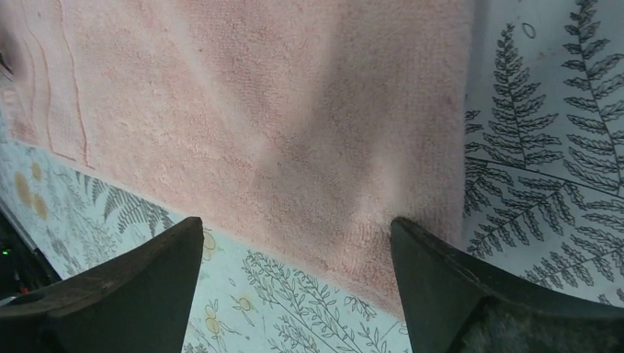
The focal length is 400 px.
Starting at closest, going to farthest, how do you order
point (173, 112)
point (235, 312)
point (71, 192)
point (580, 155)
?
point (580, 155), point (173, 112), point (235, 312), point (71, 192)

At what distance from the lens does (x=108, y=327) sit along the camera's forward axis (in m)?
0.08

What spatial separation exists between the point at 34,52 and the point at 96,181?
0.10m

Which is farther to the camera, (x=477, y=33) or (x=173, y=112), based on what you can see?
(x=173, y=112)

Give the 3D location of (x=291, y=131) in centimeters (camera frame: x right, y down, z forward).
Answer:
(-0.9, -1.9, 17.0)

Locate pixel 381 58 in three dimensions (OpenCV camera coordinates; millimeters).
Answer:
(24, -41, 140)

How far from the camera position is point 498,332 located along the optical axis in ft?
0.23

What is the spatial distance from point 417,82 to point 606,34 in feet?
0.17

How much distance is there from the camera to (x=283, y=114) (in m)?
0.17

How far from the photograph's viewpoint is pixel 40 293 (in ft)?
0.25

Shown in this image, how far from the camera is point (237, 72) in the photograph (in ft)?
0.58

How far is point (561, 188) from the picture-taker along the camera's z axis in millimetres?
125

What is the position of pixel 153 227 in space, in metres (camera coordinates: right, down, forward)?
(-0.109, 0.035, 0.270)

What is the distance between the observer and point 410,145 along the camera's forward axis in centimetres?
14.4

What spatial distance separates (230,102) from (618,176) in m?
0.15

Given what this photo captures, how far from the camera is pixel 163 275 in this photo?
10.5 centimetres

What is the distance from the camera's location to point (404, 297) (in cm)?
13.2

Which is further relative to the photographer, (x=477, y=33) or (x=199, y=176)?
(x=199, y=176)

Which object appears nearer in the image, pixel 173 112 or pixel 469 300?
pixel 469 300

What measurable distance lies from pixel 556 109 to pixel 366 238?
0.08 m

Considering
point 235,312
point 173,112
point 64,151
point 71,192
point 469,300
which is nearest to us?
point 469,300

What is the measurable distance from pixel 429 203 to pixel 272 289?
0.348 feet

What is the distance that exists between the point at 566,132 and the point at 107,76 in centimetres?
23.4
